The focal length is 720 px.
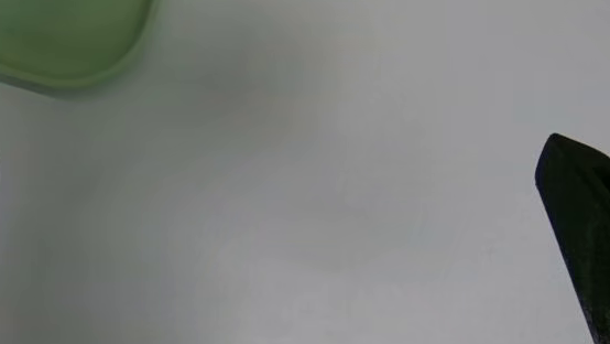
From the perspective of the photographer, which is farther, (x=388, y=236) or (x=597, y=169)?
(x=388, y=236)

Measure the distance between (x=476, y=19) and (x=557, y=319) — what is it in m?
0.124

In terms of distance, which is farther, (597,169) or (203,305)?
(203,305)

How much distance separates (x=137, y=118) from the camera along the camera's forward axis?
278mm

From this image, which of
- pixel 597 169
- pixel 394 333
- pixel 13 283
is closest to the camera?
pixel 597 169

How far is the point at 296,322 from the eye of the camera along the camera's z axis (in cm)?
28.6

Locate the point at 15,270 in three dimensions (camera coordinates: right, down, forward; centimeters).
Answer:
(-11.5, 3.9, 27.0)

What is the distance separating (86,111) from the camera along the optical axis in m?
0.275

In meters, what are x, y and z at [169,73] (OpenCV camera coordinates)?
(-0.055, -0.039, 0.280)

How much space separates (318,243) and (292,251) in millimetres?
11

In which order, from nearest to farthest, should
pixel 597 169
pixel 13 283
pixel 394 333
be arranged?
pixel 597 169 < pixel 13 283 < pixel 394 333

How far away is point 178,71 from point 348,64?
0.221 ft

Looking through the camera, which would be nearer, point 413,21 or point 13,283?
point 13,283

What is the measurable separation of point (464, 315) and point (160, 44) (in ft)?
0.533

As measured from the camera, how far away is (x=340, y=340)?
0.289 meters

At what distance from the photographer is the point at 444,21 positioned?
0.976ft

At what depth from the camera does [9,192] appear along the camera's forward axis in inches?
10.62

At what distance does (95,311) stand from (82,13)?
4.64 inches

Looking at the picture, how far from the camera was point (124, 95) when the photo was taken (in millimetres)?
277

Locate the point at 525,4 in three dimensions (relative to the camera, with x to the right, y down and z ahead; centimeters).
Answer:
(8.7, -6.7, 30.2)

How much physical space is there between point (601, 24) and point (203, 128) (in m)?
0.165

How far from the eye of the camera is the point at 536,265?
301 millimetres

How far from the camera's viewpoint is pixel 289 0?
0.288 metres
